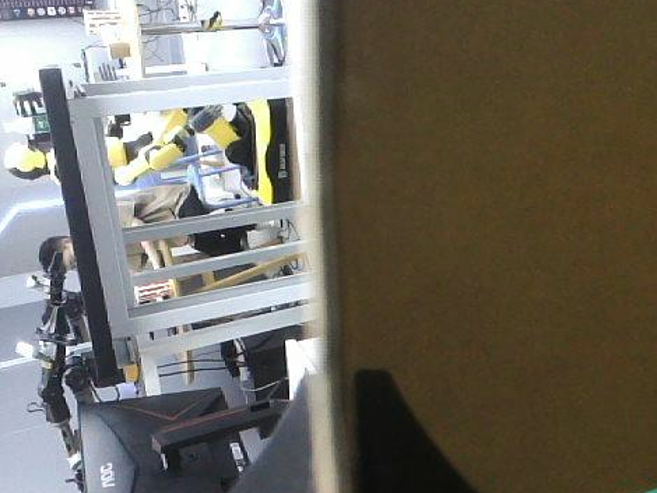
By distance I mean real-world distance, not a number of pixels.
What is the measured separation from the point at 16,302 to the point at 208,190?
224.1cm

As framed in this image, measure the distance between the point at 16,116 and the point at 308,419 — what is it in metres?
2.573

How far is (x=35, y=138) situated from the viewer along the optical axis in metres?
2.446

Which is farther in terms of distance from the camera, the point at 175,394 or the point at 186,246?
the point at 186,246

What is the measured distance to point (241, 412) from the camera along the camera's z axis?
151.7 cm

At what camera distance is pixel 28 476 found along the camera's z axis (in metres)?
3.399

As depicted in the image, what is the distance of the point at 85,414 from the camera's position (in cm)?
168.7

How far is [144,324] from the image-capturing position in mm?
1678

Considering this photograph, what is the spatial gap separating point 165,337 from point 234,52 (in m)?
2.418

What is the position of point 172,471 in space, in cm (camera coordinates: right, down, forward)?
(-33.0, 47.8, 148.5)

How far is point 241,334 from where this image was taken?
181.2 cm

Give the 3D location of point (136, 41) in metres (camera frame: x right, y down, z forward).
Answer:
(-0.819, -0.879, 2.976)

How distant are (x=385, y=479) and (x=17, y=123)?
8.548 ft

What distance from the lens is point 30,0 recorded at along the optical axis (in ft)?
14.543

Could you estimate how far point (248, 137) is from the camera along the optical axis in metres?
2.958

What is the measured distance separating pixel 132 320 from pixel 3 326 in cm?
319.6

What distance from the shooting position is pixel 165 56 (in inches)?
155.60

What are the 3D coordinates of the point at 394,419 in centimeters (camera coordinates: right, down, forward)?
(0.9, 2.4, 9.7)

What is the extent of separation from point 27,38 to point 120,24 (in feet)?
5.829

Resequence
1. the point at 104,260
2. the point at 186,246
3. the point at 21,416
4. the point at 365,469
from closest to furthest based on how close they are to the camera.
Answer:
the point at 365,469 < the point at 104,260 < the point at 186,246 < the point at 21,416

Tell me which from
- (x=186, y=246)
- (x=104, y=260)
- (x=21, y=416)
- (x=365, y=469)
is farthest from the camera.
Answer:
(x=21, y=416)

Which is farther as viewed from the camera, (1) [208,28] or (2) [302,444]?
(1) [208,28]

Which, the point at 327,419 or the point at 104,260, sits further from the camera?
the point at 104,260
